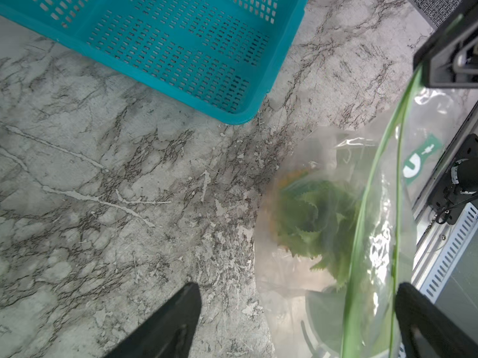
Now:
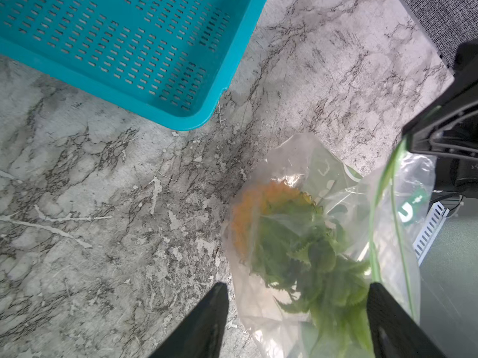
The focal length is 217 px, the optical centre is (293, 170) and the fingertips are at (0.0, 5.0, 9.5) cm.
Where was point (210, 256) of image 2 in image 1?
[248, 242]
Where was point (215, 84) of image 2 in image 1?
[260, 85]
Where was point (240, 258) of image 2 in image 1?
[273, 245]
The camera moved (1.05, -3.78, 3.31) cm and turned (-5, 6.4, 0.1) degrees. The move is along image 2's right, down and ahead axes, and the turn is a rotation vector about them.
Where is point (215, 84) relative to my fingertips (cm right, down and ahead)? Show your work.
In image 1: (260, 85)
Lens distortion: small, but non-square pixels can throw off triangulation
Depth ≈ 23.7 cm
Right of the camera ≈ -8.6 cm
Down from the camera ≈ -8.8 cm
Offset = (right, down, depth) - fingertips = (-8.6, -8.8, 23.7) - (0.0, 5.0, 9.5) = (-8.6, -13.8, 14.2) cm
Would closing now pinch that exact spot? no
